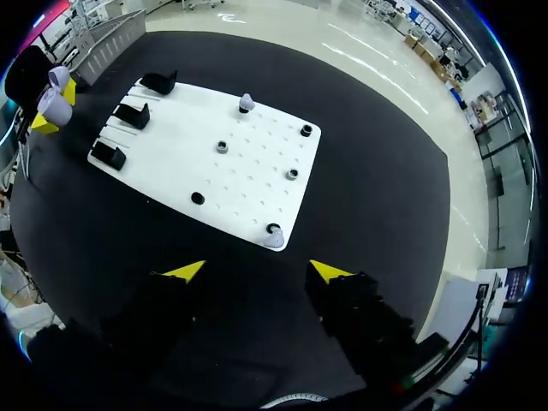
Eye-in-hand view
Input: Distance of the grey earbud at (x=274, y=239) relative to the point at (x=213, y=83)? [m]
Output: 0.225
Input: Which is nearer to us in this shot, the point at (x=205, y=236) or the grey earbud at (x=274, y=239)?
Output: grey earbud at (x=274, y=239)
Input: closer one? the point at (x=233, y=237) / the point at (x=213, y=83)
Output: point at (x=233, y=237)
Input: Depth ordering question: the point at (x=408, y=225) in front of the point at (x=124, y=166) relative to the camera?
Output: no
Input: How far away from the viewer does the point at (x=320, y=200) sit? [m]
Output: 0.202
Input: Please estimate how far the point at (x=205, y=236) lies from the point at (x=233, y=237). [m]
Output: 0.028
